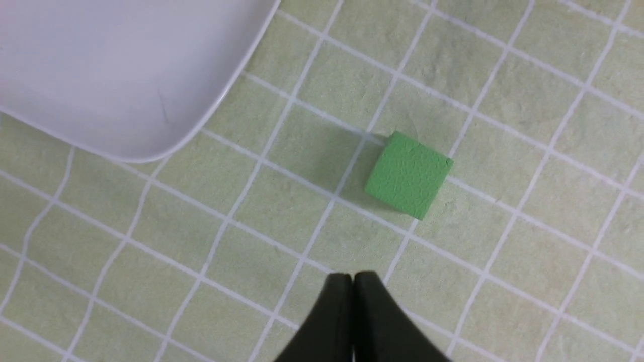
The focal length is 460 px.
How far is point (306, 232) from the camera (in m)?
0.268
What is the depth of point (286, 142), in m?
0.269
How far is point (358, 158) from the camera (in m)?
0.268
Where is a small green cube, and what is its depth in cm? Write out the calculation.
Location: (410, 171)
Opposite edges: (392, 206), (423, 145)
Apparent size = sqrt((423 - 392)**2 + (206 - 145)**2) = 68 px
Actual size ~ 3.5 cm
Depth = focal length * actual size / apparent size = 460 * 3.5 / 68 = 23.7 cm
